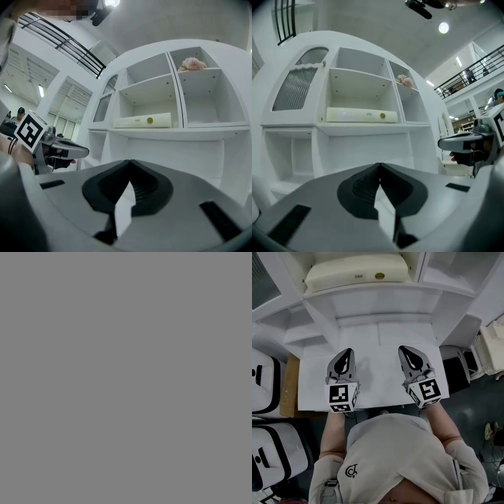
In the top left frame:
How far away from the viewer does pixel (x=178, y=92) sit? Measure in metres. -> 0.268
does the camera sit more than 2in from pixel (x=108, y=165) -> Yes
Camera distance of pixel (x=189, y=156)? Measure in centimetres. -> 33.7
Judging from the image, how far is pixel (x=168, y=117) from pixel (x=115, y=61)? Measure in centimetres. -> 238.8
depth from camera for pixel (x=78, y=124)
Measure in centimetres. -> 440.5
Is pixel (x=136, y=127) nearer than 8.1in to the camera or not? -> No
